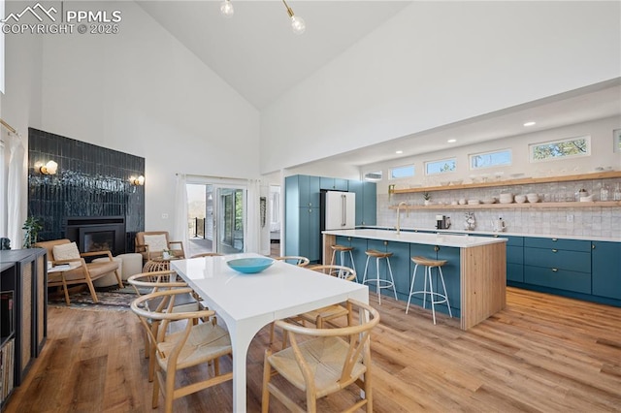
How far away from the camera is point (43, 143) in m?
3.83

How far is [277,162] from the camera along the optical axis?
650 centimetres

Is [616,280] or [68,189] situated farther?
[68,189]

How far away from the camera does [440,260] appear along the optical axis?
3.19 metres

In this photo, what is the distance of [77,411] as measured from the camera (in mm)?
1622

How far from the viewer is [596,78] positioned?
7.24 ft

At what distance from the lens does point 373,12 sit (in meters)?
3.75

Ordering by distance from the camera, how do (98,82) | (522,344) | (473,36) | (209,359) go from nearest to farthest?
(209,359) < (522,344) < (473,36) < (98,82)

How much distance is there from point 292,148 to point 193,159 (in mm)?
2304

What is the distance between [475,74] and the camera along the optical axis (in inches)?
114

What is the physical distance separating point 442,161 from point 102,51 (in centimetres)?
702

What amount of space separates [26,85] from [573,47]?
611 cm

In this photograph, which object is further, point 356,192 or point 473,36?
point 356,192

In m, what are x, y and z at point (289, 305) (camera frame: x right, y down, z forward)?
(-0.10, 0.49, 1.34)

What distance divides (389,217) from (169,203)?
5.20 meters

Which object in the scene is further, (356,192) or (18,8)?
(356,192)

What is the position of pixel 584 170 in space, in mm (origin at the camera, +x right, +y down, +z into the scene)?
(4132, -549, 4133)

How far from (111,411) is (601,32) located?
4.41 meters

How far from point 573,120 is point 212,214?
283 inches

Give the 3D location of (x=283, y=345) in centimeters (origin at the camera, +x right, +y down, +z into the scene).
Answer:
(-22, 112, 221)

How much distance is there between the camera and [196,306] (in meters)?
2.43

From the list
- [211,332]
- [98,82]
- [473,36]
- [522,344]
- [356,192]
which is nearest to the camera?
[211,332]

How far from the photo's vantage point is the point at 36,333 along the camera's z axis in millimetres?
2168
